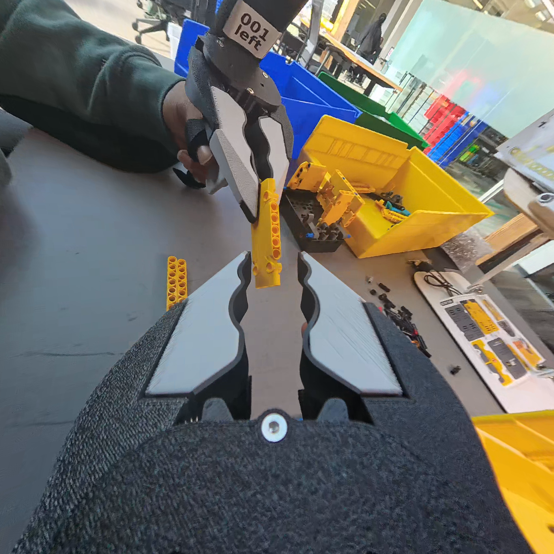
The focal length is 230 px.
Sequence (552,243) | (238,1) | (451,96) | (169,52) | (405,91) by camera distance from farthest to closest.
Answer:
(405,91)
(451,96)
(552,243)
(169,52)
(238,1)

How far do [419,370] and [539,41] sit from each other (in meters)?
5.24

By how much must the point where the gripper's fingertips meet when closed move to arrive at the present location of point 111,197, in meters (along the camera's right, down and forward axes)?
(-0.164, -0.064, 0.078)

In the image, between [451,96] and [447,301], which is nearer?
[447,301]

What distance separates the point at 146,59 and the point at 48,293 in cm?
23.3

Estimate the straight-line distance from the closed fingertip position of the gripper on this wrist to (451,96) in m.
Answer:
5.49

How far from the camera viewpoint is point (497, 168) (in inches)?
162.59

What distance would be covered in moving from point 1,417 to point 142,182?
0.23m

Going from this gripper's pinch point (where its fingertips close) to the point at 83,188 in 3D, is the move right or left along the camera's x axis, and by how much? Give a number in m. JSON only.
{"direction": "left", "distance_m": 0.186}

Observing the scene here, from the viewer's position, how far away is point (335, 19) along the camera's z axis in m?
4.19

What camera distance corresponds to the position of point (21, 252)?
6.65 inches

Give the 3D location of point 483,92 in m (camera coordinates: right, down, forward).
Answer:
(3.023, -2.698, 3.404)

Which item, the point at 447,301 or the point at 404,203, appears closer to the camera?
the point at 447,301

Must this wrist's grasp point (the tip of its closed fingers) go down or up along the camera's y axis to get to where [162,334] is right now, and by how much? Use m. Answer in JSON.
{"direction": "down", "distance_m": 0.034}

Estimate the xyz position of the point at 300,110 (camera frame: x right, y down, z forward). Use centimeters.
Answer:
(3.5, -25.1, 35.0)

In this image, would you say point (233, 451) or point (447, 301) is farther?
point (447, 301)

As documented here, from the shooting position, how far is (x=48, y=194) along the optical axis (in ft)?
0.67

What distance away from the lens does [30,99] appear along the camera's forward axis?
0.24 meters

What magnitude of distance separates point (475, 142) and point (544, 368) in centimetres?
522.4

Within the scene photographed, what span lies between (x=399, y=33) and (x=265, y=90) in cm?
690.4

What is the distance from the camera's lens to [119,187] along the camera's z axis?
9.54 inches

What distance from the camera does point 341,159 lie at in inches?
16.75

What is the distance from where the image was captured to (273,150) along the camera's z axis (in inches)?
7.26

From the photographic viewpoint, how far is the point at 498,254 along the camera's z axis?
79.74 inches

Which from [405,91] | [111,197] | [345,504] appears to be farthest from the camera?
[405,91]

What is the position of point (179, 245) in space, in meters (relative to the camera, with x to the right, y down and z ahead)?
(-0.096, -0.031, 0.229)

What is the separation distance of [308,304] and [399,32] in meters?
7.08
